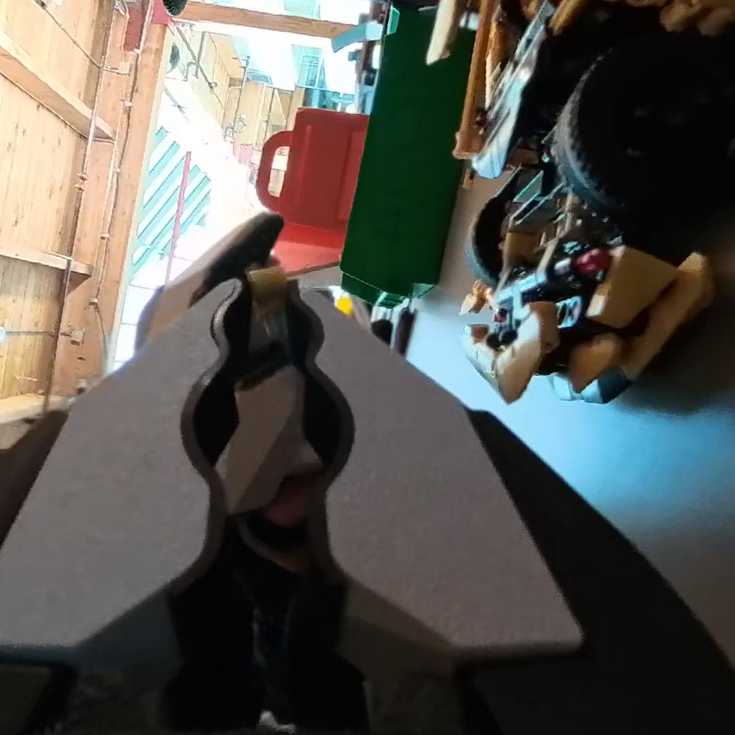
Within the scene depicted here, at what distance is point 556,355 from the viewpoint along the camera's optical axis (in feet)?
0.60

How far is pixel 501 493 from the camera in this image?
8.5 centimetres

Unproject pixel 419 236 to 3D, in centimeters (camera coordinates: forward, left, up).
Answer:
(65.6, -4.6, 13.7)

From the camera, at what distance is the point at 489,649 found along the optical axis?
67 millimetres

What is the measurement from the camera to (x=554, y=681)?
0.07 meters

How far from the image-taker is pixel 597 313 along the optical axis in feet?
0.48

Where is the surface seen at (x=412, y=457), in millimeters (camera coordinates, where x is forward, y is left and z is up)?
(89, -5, -12)

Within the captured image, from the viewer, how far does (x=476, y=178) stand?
559 millimetres

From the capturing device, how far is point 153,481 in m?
0.08

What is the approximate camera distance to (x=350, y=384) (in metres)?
0.10

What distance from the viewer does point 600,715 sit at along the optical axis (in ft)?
0.20

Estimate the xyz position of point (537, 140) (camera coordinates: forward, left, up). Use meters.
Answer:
(0.200, -0.050, 0.070)

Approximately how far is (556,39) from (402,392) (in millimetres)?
119
